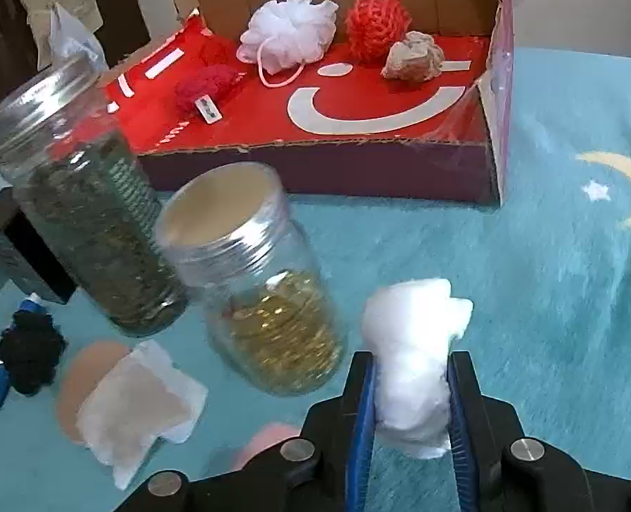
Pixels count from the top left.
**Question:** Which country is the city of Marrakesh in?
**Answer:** Morocco

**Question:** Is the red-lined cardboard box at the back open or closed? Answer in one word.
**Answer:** Open

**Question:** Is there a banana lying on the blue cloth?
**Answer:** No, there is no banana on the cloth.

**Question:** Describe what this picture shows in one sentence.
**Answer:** A black gripper holds a white, soft-looking wad over a blue cloth, with two glass jars, some small soft items and an open red-lined box of puffs and scrunched items nearby.

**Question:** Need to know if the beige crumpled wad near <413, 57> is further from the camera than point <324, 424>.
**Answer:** Yes.

